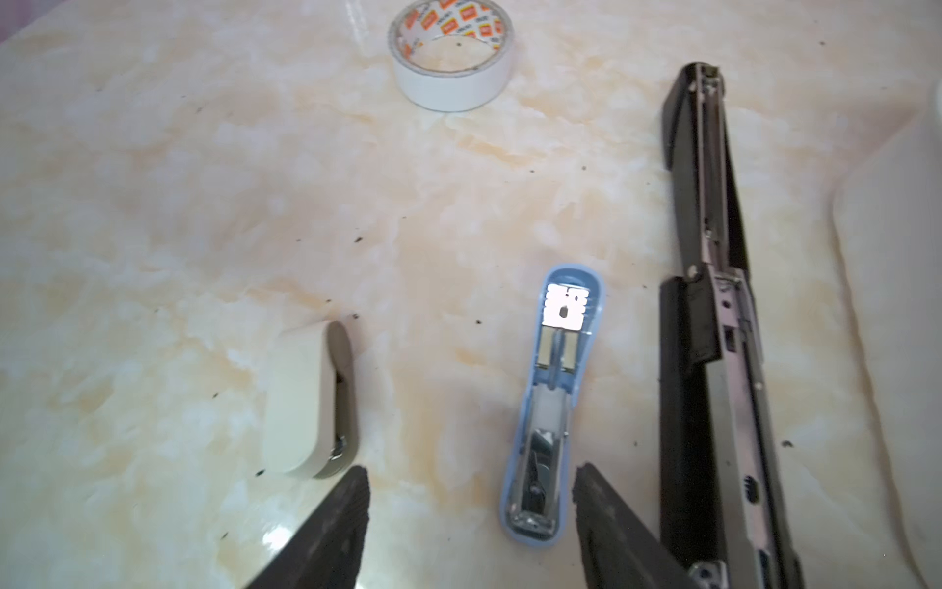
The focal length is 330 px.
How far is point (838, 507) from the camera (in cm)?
14.3
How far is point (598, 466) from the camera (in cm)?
15.3
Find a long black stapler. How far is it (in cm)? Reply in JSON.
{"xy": [714, 306], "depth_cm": 14.9}
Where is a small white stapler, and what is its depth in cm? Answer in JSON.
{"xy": [305, 398], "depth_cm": 13.3}
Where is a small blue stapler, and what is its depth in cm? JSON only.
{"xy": [553, 408], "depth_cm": 14.9}
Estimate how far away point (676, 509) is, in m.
0.140
